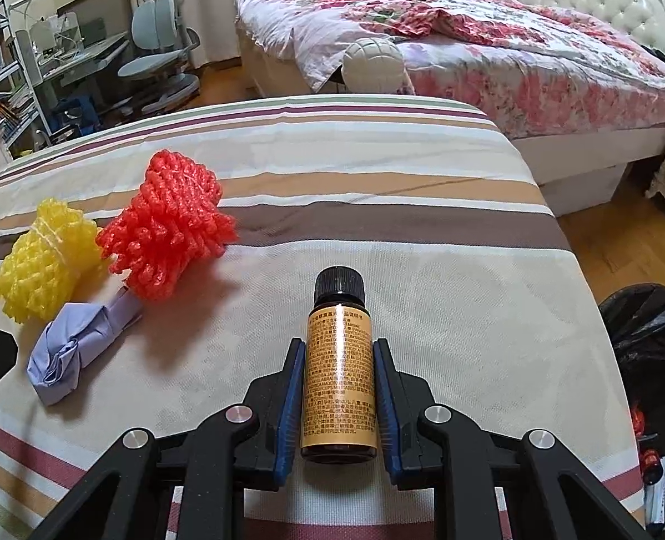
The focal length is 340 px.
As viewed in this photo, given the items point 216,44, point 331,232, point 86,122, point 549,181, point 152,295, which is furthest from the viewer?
point 216,44

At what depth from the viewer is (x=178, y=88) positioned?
6.132ft

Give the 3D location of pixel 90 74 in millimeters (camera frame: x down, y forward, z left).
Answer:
(-1067, 1294, 1341)

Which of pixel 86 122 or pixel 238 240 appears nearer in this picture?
pixel 238 240

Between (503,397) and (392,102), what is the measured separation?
0.820 ft

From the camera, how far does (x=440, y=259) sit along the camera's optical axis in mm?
154

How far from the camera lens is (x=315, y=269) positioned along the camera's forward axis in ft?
0.502

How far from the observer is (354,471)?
0.098 m

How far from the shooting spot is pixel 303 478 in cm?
9.7

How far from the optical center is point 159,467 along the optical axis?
0.062m

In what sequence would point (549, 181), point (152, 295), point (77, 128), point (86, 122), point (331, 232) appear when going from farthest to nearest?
point (86, 122) → point (77, 128) → point (549, 181) → point (331, 232) → point (152, 295)

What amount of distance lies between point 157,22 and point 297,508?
2.480 metres

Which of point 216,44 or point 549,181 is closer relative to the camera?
point 549,181

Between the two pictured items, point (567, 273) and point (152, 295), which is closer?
point (152, 295)

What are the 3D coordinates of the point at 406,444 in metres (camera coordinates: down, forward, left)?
(0.040, 0.070, -0.017)

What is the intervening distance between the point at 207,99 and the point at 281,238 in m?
2.138

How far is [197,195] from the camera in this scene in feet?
0.435

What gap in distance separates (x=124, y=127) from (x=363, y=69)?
0.311m

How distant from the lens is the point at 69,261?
12.9 cm

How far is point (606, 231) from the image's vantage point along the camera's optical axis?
0.995 meters

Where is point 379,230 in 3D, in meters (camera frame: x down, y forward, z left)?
(-0.019, 0.167, -0.023)

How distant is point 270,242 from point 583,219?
1.323 metres

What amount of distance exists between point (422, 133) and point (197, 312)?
0.195 m
